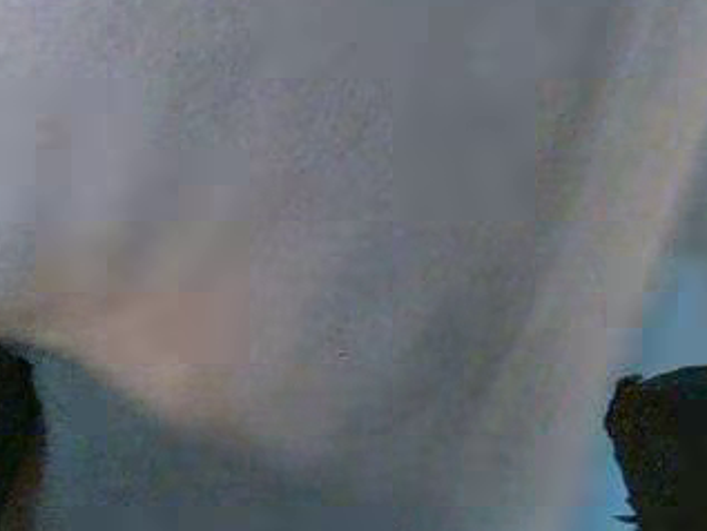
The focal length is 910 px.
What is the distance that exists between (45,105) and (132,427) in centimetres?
3.6

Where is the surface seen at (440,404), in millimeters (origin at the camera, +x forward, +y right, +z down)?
(104, 10, 16)

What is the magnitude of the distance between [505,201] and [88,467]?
5.5 centimetres

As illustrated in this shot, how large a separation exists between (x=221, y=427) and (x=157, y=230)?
0.077ft

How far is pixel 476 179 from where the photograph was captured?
0.101m

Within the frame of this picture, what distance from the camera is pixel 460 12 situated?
9.7cm

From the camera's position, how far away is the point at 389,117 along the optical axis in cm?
9.8

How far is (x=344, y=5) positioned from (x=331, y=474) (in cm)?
5.1

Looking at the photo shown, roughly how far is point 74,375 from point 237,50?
3.8 cm

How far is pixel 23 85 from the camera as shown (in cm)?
9.3

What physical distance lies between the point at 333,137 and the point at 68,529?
2.09 inches

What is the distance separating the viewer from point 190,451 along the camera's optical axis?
0.336 feet

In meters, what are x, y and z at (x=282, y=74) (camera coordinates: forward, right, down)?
(0.096, -0.008, -0.020)

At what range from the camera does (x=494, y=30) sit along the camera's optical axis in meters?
0.099

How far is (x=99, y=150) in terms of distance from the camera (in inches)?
3.77

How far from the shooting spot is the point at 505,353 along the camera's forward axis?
4.20 inches

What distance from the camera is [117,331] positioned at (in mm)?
95

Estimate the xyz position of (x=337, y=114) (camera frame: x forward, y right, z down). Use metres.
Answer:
(0.097, -0.002, -0.016)
